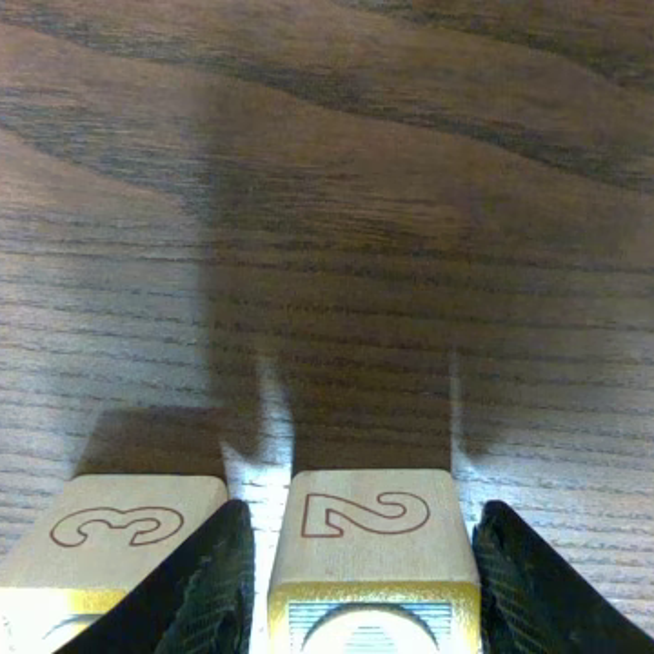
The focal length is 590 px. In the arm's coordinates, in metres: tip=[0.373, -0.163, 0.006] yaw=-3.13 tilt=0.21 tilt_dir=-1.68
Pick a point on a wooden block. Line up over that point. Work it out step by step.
Wooden block: at (376, 578)
Going straight down, the gripper lands at: (352, 536)
Gap right in the image ≈ 0.003 m
Gap up in the image ≈ 0.007 m (measured in the arm's xy plane; from this camera angle, the point appears below the landing spot)
Image right, in the arm's axes = (cos(yaw), sin(yaw)) = (cos(-3.13), sin(-3.13)) = (-1.000, -0.012)
Image up, in the arm's axes = (-sin(yaw), cos(yaw)) = (0.012, -1.000)
Move = gap right × image right + gap up × image up = 0.003 × (-1.000, -0.012) + 0.007 × (0.012, -1.000) = (-0.003, -0.007) m
New position = tip + move = (0.373, -0.163) + (-0.003, -0.007) = (0.370, -0.170) m
Distance to move = √((-0.003)² + (-0.007)²) = 0.008 m
Lined up before moving (within 0.02 m)? 0.008 < 0.02, so yes
